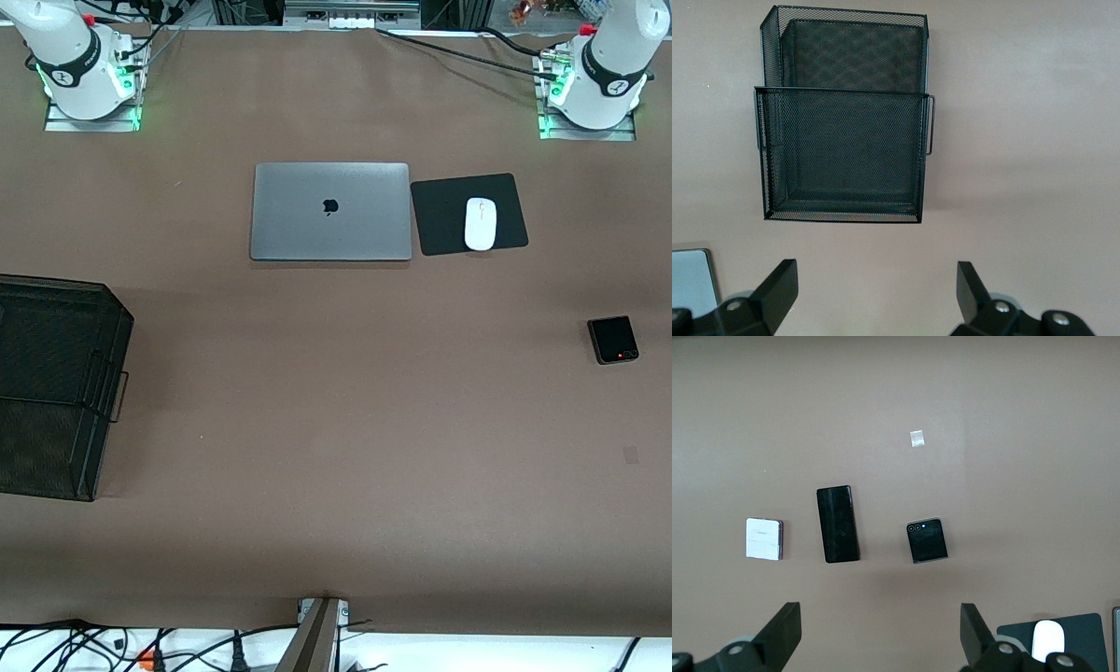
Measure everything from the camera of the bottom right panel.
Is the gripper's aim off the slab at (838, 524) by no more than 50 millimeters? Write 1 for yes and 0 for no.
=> 0
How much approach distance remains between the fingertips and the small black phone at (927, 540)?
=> ~382 millimeters.
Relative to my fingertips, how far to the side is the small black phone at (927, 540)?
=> 69 millimeters to the right.
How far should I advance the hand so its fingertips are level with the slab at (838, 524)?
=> ~397 millimeters.
